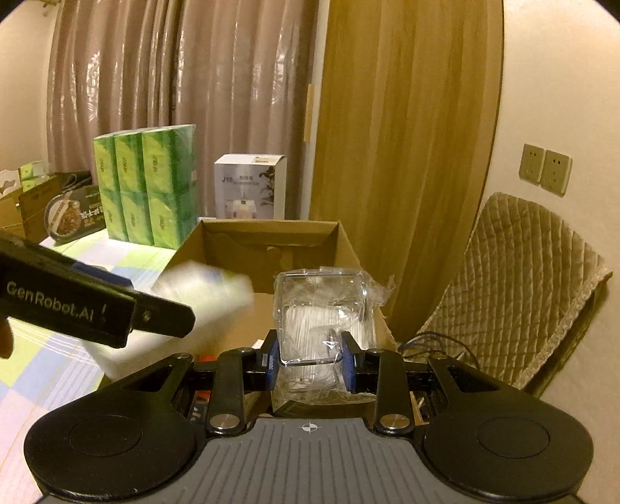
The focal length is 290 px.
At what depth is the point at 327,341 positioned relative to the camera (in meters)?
0.143

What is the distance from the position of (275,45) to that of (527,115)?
1.208 m

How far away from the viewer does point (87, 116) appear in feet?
3.997

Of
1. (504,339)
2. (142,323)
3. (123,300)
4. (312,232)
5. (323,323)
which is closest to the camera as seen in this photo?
(123,300)

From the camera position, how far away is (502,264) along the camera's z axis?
56.7cm

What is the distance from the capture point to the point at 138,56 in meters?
1.064

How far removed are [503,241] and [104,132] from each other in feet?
6.525

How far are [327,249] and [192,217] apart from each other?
0.337m

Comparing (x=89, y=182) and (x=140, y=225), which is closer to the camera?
(x=140, y=225)

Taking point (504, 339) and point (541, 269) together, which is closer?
point (541, 269)

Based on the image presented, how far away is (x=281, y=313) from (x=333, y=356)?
1.49 inches

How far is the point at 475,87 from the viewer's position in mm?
577

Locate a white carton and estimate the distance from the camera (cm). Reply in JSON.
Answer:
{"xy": [249, 186], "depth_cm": 57.1}

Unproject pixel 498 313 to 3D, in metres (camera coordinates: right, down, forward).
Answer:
(0.429, 0.102, 0.549)

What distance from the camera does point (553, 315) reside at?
0.381 metres

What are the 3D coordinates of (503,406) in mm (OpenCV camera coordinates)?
(48, 34, 54)

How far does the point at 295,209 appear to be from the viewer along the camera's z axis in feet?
5.084

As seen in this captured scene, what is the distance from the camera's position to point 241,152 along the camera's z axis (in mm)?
1427
